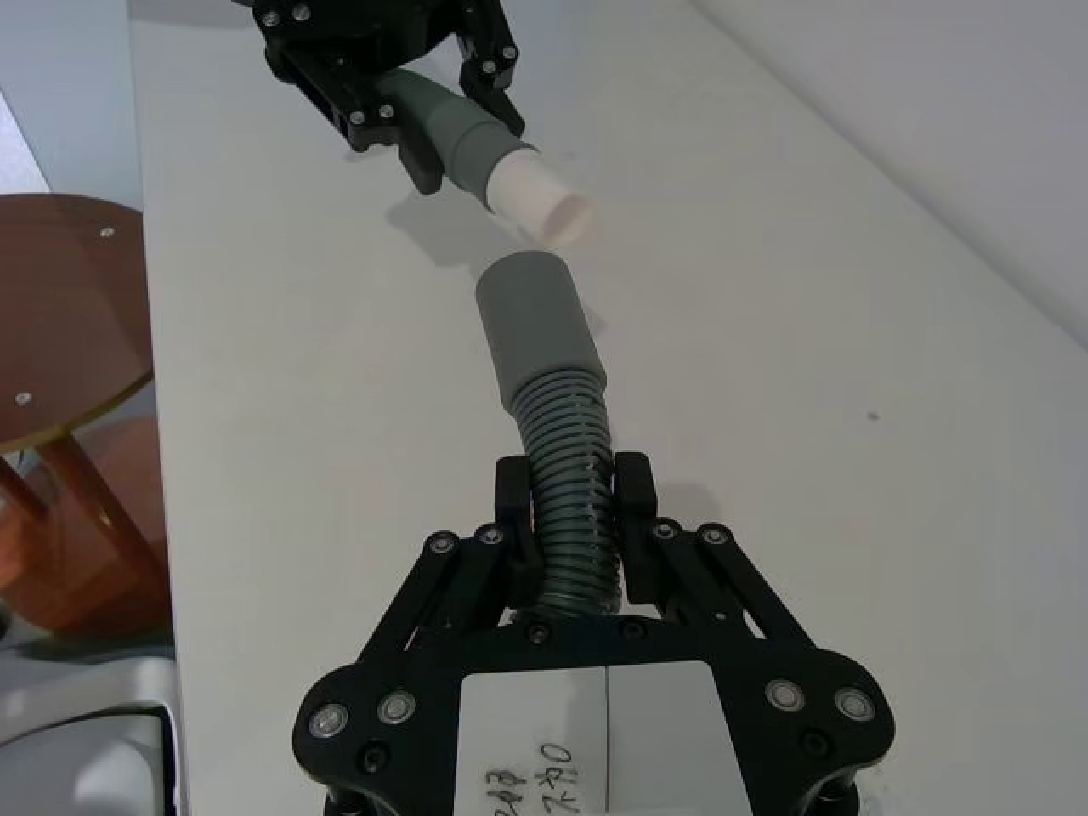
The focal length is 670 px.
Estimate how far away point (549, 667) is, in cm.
11.0
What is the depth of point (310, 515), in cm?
28.0
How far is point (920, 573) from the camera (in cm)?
26.9
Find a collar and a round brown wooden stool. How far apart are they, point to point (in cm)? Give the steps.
Collar: at (531, 325), depth ≈ 17.7 cm
Round brown wooden stool: at (60, 313), depth ≈ 72.3 cm
Difference across the image ≈ 53.5 cm
Depth difference = 72.3 - 17.7 = 54.6 cm
Distance = √(difference across the image² + depth difference²) = √(53.5² + 54.6²) = 76.4 cm
